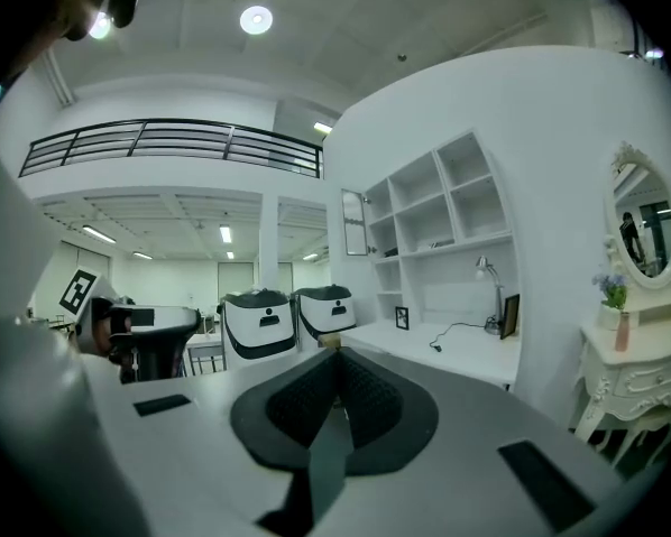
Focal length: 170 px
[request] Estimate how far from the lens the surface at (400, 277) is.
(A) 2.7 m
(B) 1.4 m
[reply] B
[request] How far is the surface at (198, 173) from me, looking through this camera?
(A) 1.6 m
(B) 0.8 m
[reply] A
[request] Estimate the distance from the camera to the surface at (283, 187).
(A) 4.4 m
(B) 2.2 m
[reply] B
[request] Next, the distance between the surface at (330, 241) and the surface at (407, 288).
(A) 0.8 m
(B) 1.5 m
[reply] B
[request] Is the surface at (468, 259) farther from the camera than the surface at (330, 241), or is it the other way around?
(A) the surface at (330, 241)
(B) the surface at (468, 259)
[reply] A
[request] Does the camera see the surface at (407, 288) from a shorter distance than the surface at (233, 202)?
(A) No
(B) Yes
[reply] B
